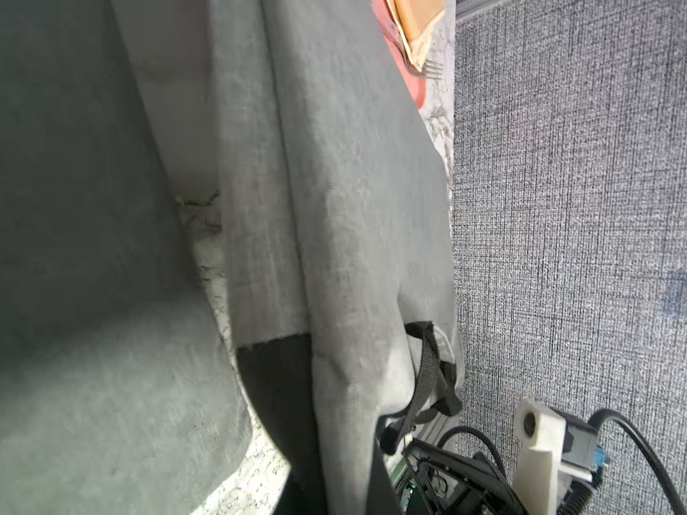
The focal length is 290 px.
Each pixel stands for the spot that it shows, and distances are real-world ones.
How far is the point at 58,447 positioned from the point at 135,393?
25 mm

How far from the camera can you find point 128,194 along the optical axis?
0.346 ft

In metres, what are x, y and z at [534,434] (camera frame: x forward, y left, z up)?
(0.221, -0.140, -0.123)

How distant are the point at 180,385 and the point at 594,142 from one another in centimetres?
67.2

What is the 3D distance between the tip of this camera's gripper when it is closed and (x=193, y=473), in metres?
0.09

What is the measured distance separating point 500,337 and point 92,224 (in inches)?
27.27

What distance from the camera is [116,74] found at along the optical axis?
102 millimetres

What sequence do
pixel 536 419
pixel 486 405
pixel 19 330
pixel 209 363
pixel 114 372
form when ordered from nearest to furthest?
pixel 19 330, pixel 114 372, pixel 209 363, pixel 536 419, pixel 486 405

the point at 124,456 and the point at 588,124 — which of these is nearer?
the point at 124,456

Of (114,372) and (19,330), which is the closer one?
(19,330)

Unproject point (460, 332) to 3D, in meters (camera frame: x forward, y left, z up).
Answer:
(0.665, -0.261, -0.159)

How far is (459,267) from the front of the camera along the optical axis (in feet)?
2.15

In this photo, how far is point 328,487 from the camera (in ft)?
0.21

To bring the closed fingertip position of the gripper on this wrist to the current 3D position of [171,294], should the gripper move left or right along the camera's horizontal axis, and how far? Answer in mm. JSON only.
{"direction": "left", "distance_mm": 69}

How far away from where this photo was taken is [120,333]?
0.10 m

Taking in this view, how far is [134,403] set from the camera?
109 millimetres

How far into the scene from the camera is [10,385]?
0.265ft

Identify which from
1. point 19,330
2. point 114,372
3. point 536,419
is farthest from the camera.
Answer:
point 536,419

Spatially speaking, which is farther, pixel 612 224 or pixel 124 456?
pixel 612 224

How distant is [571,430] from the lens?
0.22 metres

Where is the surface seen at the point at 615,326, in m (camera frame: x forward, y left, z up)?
(0.523, -0.466, -0.111)

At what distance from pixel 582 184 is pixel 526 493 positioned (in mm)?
499

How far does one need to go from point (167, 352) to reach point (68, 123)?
0.284ft

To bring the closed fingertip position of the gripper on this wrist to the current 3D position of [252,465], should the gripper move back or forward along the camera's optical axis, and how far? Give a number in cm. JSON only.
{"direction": "forward", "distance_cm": 11.1}

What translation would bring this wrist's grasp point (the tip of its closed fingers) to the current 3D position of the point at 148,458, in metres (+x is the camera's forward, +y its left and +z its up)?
(0.021, 0.076, -0.028)

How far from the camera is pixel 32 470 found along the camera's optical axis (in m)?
0.09

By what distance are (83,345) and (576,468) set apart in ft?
1.00
